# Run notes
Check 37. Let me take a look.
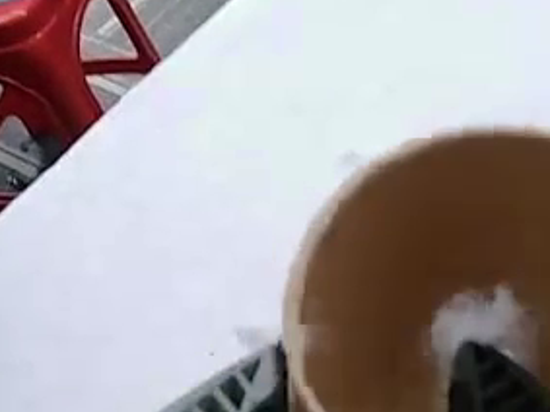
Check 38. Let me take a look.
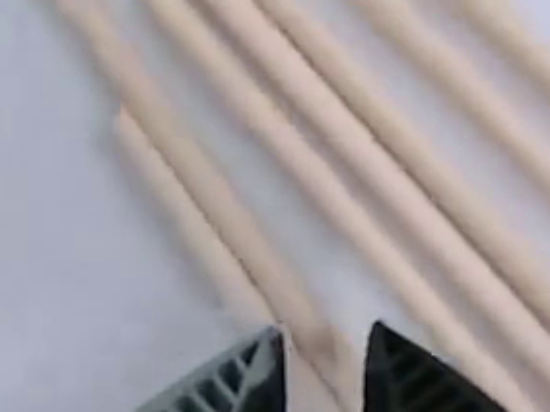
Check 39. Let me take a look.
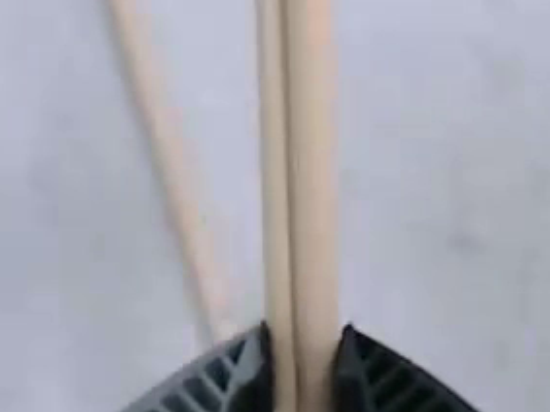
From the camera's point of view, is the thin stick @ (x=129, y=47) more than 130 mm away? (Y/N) Y
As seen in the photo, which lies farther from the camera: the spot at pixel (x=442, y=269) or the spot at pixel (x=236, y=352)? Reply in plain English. The spot at pixel (x=442, y=269) is the farther one.
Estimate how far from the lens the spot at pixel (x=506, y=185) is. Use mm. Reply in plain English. I'd estimate 188 mm.
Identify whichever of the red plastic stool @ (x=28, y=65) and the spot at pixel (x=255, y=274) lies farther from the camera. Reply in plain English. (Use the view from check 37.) The more distant is the red plastic stool @ (x=28, y=65).
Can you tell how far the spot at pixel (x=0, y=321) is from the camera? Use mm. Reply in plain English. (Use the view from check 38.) Close to 160 mm.
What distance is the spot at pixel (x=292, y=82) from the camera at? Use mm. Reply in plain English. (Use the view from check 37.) It's 444 mm away.
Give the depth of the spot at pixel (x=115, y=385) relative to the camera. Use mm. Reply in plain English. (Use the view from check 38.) 161 mm, roughly.
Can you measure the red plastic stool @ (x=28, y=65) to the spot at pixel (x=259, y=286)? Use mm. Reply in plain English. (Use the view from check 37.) Roughly 743 mm in a straight line.
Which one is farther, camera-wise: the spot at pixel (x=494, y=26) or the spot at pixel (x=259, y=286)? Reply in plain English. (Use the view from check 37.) Probably the spot at pixel (x=494, y=26).
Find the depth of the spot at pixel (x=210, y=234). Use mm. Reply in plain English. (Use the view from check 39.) I'd estimate 206 mm.
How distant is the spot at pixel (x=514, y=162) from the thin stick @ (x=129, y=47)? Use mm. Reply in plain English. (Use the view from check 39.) Close to 90 mm.
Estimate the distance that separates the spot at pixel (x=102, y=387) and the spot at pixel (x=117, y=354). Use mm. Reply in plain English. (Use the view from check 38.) Straight line: 7 mm.
